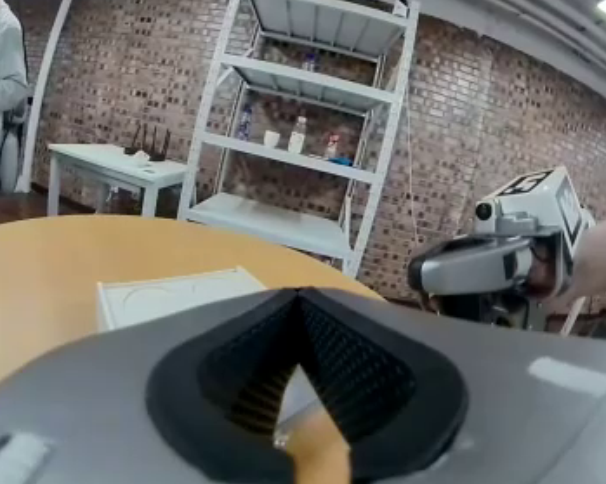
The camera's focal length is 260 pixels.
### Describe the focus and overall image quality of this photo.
Soft, slightly blurry, with wide-angle distortion

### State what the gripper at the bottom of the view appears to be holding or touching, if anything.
Nothing clearly visible; possibly something tan or orange between its fingers

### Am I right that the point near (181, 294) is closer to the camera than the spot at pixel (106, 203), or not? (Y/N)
Y

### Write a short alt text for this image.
A wide-angle gripper camera view of a room with a round wooden table, a metal shelving unit and a brick wall.

